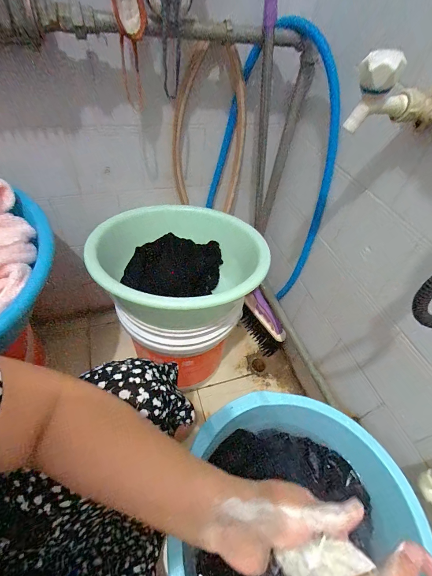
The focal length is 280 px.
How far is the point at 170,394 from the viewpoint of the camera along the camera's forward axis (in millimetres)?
375

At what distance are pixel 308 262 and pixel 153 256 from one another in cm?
38.1

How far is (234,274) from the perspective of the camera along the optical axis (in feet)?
2.367

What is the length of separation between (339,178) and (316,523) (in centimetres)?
55.3

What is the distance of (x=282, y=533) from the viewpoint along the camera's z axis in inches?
9.05

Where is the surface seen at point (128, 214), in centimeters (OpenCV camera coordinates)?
(-20.5, -17.2, 66.0)

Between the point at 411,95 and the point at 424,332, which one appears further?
the point at 424,332

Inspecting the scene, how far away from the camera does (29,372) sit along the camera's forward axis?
0.277 m

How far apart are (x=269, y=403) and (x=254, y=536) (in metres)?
0.252

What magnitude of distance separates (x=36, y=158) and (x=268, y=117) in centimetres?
50.6

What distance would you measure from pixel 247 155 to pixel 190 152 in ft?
0.450

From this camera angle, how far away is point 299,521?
233mm

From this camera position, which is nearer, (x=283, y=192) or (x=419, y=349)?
(x=419, y=349)

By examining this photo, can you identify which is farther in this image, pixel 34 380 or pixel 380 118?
pixel 380 118

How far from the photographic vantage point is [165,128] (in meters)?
0.577

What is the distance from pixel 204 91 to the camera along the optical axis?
0.568 meters

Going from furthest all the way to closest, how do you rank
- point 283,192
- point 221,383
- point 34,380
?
point 221,383 → point 283,192 → point 34,380

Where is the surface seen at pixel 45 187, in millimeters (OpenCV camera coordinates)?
(-410, -242, 680)

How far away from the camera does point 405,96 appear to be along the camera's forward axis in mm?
360

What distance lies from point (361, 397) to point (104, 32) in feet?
2.779

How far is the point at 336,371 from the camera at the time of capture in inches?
27.15

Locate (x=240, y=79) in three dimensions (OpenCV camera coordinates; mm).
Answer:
(50, -421, 571)

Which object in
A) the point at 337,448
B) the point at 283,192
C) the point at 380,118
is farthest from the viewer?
the point at 283,192
